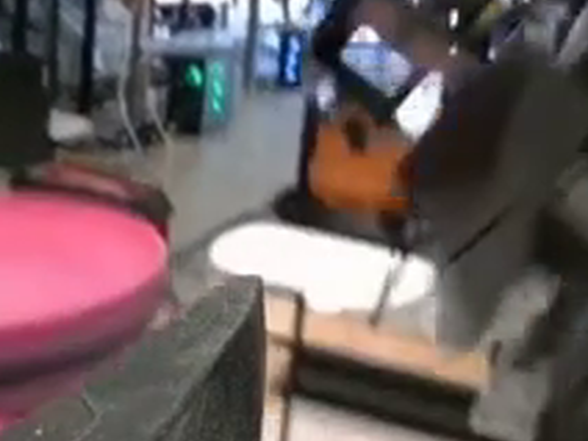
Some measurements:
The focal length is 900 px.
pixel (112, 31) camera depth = 4.532 metres
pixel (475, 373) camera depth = 0.800 metres
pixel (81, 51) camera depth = 4.531 metres
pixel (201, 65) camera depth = 4.756 metres
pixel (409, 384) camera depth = 0.776 metres
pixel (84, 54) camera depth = 4.543 metres
